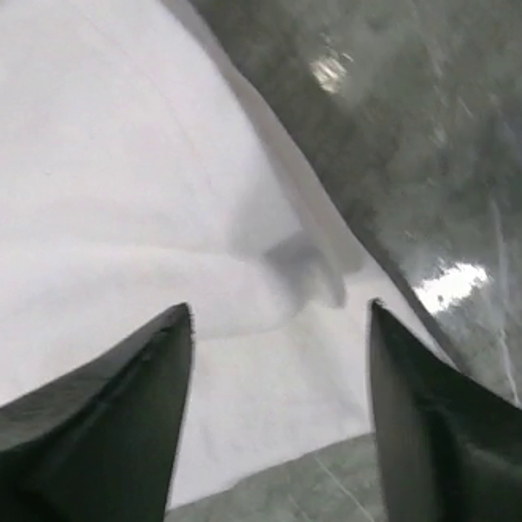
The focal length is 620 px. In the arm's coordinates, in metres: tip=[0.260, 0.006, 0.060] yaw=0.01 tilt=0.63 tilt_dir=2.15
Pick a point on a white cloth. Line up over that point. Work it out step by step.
White cloth: pixel (67, 170)
Where the gripper would land: (342, 256)
Gap right in the image ≈ -0.090 m
Gap up in the image ≈ 0.022 m
Image right, in the arm's axes = (cos(yaw), sin(yaw)) = (cos(0.01), sin(0.01)) = (1.000, 0.010)
Image up, in the arm's axes = (-sin(yaw), cos(yaw)) = (-0.010, 1.000)
Move = gap right * image right + gap up * image up = -0.090 * (1.000, 0.010) + 0.022 * (-0.010, 1.000) = (-0.090, 0.021) m
Goal = tip + move = (0.260, 0.006) + (-0.090, 0.021) = (0.170, 0.027) m
Length of the move = sqrt((-0.090)^2 + 0.021^2) = 0.092 m
Already lined up (within 0.02 m)? 0.092 >= 0.02, so no
